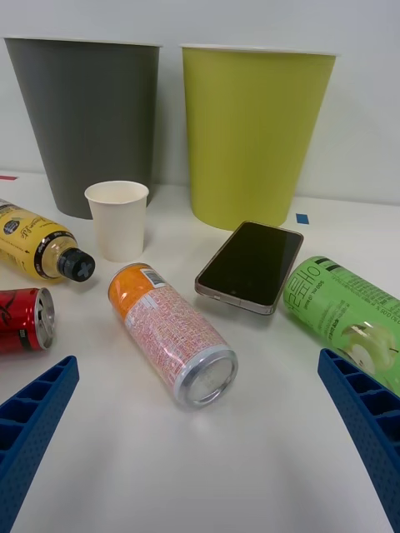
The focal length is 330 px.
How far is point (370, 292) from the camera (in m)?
0.27
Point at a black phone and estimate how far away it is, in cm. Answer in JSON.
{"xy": [249, 265], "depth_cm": 33.8}
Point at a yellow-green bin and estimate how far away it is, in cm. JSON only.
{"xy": [254, 132], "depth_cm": 39.8}
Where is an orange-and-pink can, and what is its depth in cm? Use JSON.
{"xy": [170, 334], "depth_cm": 23.9}
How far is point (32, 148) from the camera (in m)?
0.63
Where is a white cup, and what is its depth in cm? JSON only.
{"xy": [118, 218], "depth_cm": 36.0}
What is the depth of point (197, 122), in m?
0.42
